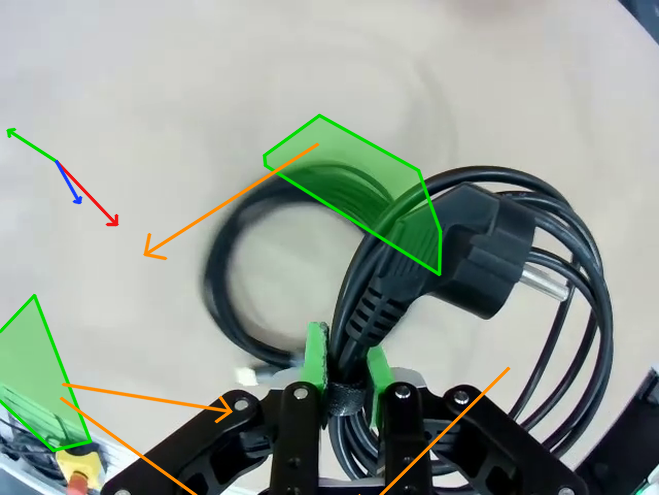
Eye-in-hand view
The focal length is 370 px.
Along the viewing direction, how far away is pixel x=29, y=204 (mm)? 234 mm.
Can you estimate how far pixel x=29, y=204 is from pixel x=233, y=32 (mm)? 213 mm.
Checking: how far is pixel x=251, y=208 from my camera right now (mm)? 236 mm.
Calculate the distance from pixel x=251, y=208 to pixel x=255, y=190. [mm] 15 mm.
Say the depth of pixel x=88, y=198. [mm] 237 mm.
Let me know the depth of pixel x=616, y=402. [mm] 350 mm.
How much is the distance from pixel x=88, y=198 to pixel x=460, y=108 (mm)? 277 mm.
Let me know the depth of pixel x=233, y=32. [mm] 208 mm.
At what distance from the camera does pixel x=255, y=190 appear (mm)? 243 mm.
